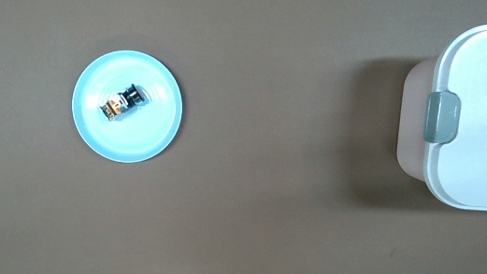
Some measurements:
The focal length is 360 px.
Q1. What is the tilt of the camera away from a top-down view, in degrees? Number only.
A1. 6

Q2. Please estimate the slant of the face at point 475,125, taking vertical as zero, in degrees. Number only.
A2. 89

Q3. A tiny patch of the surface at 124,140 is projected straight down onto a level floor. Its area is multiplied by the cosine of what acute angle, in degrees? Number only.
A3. 2

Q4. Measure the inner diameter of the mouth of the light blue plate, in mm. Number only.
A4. 166

